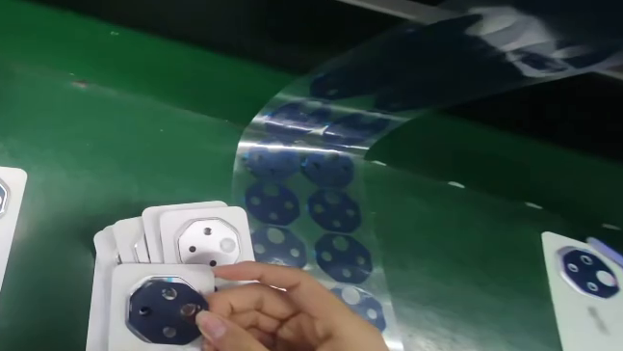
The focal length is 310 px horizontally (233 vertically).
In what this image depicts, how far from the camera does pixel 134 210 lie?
22.4 cm

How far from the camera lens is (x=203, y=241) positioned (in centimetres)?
23.5

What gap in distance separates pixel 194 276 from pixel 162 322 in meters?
0.045

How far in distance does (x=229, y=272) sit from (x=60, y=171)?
0.149 meters

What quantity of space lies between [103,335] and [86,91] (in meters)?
0.250

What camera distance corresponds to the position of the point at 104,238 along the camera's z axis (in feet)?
0.622

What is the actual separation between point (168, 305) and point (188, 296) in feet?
0.049

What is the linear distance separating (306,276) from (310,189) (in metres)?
0.129

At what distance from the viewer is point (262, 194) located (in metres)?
0.305

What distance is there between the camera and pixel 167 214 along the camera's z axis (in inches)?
8.60

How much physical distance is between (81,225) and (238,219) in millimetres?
120

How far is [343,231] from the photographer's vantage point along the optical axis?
1.128 feet

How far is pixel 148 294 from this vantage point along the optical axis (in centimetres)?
18.8

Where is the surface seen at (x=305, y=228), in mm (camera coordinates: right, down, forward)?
(-2, 58, 320)

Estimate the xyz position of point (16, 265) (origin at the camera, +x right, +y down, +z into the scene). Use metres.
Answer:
(-0.168, 0.088, 0.152)

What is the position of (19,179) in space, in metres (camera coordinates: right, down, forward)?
(-0.183, 0.007, 0.167)

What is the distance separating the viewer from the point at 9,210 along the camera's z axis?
0.157m

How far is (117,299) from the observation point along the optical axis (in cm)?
18.1
